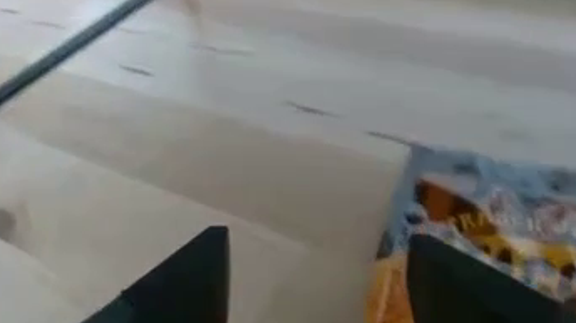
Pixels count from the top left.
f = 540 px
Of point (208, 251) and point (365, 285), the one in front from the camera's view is point (208, 251).
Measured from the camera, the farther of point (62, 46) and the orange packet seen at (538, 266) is point (62, 46).
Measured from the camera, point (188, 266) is 8.5cm away.
